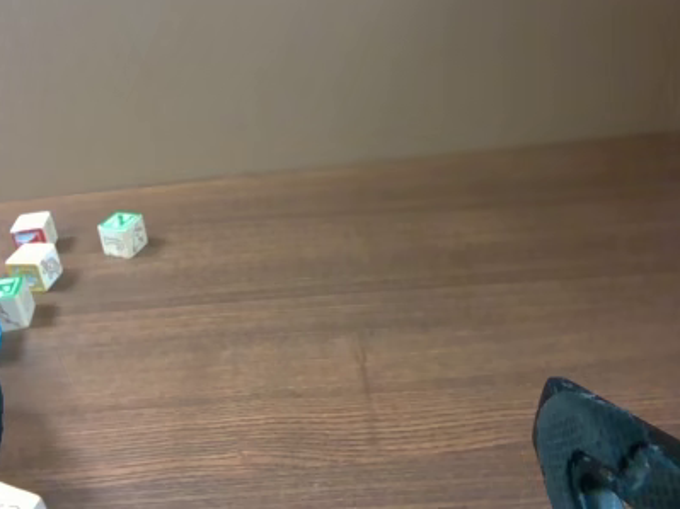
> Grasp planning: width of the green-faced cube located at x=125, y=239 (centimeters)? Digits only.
3.9
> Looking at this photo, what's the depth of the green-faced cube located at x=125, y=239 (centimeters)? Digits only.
48.8
